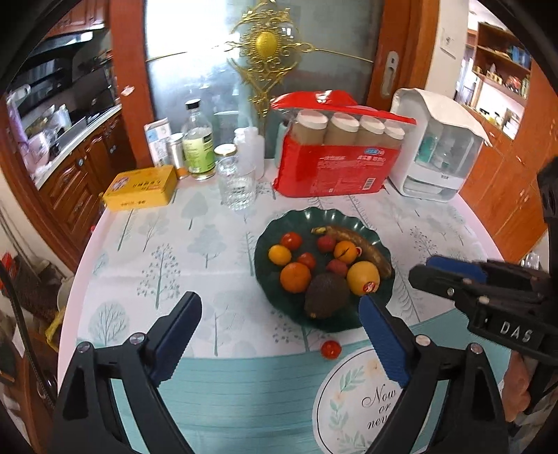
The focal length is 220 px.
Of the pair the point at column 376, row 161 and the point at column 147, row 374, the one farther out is the point at column 376, row 161.
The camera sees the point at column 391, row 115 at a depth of 35 centimeters.
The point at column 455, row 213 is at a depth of 51 centimeters.
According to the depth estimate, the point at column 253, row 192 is 44 centimeters from the camera.
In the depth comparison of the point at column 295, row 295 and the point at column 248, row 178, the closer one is the point at column 295, row 295.
